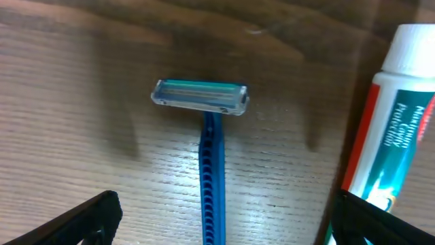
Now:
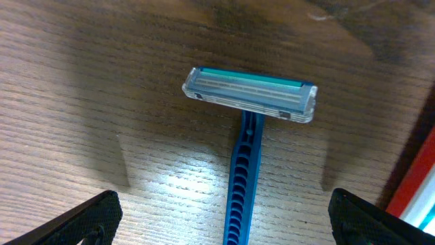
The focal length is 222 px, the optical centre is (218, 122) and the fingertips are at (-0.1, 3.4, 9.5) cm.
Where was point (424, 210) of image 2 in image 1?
[363, 182]
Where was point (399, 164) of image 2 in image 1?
[344, 147]
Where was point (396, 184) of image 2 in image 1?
[345, 165]
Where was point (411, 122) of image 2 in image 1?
[346, 109]
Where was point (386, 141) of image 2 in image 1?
[329, 128]
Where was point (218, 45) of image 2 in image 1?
[179, 60]
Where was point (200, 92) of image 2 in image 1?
[165, 99]
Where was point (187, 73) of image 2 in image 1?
[155, 85]
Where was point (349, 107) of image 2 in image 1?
[293, 101]
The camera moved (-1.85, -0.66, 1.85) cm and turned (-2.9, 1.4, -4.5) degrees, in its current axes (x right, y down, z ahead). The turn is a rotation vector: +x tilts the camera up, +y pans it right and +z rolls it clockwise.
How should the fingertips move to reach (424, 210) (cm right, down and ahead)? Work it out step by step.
Same point in image 1: (363, 182)
Lens distortion: small
Corrected for the turn = (363, 182) rotated by (2.9, -1.4, 4.5) degrees = (349, 180)
Parallax in x = 349 - 424 = -75 px
Pixels from centre = 349 - 218 = 131 px
Depth = (focal length * move right - pixels from centre * move ahead) / parallax = (222 * (-1.85) - 131 * 1.85) / (-75) = (-410.7 - 242.35) / (-75) = -653.05 / (-75) = 8.7 cm
Right of the camera = (x - centre x) * depth / focal length = (424 - 218) * 8.7 / 222 = 8.1 cm
Down from the camera = (y - centre y) * depth / focal length = (210 - 122) * 8.7 / 222 = 3.4 cm
From the fingertips = (right, down, depth) - fingertips = (8.1, 3.4, 8.7) - (-0.1, 3.4, 9.5) = (8.2, 0.0, -0.8) cm
Is that point where the fingertips would close? no
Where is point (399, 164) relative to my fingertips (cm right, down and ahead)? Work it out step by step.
Same point in image 1: (344, 147)
Lens distortion: small
Corrected for the turn = (344, 147) rotated by (2.9, -1.4, 4.5) degrees = (334, 145)
Parallax in x = 334 - 399 = -65 px
Pixels from centre = 334 - 218 = 116 px
Depth = (focal length * move right - pixels from centre * move ahead) / parallax = (222 * (-1.85) - 116 * 1.85) / (-65) = (-410.7 - 214.6) / (-65) = -625.3 / (-65) = 9.6 cm
Right of the camera = (x - centre x) * depth / focal length = (399 - 218) * 9.6 / 222 = 7.8 cm
Down from the camera = (y - centre y) * depth / focal length = (164 - 122) * 9.6 / 222 = 1.8 cm
From the fingertips = (right, down, depth) - fingertips = (7.8, 1.8, 9.6) - (-0.1, 3.4, 9.5) = (7.9, -1.6, 0.1) cm
Is that point where the fingertips would close? no
